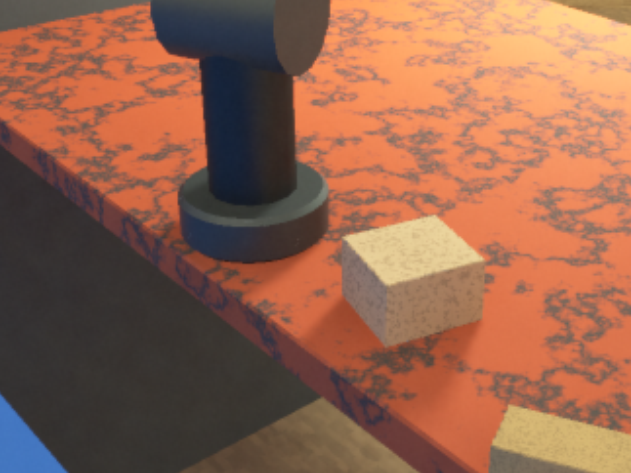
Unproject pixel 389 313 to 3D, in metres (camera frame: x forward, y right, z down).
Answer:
(0.617, 0.045, 0.046)

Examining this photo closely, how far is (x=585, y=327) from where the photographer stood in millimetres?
640

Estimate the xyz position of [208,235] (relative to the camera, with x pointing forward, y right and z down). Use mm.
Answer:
(714, -72, -1)

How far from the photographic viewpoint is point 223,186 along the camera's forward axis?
2.357 ft

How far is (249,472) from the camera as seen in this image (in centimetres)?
159.5

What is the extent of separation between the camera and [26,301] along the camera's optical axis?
1.321 meters

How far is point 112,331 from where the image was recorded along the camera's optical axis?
1.420m

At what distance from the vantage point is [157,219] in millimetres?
778

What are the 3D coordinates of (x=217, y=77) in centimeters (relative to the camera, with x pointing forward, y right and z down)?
(67.8, -6.3, -10.4)

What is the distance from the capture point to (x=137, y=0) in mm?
1247

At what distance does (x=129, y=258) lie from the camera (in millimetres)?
1391

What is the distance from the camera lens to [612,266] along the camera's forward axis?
0.701 meters
